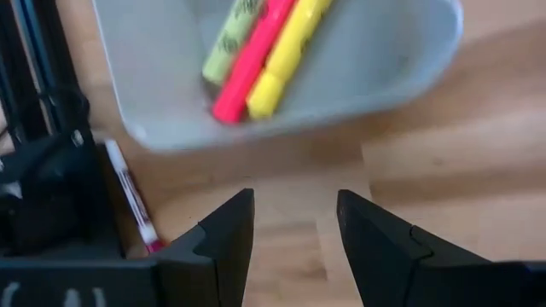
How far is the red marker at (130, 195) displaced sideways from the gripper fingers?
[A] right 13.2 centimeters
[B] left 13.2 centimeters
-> [B] left 13.2 centimeters
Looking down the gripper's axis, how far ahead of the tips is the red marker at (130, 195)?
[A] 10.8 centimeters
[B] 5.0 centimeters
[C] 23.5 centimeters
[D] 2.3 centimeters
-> [A] 10.8 centimeters
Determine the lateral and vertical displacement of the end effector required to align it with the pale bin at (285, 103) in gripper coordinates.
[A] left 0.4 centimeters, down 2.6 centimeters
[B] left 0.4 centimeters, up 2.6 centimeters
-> [B] left 0.4 centimeters, up 2.6 centimeters
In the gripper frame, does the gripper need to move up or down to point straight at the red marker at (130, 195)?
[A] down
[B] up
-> [A] down
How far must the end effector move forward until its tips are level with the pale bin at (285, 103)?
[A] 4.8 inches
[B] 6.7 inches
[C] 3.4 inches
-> [C] 3.4 inches
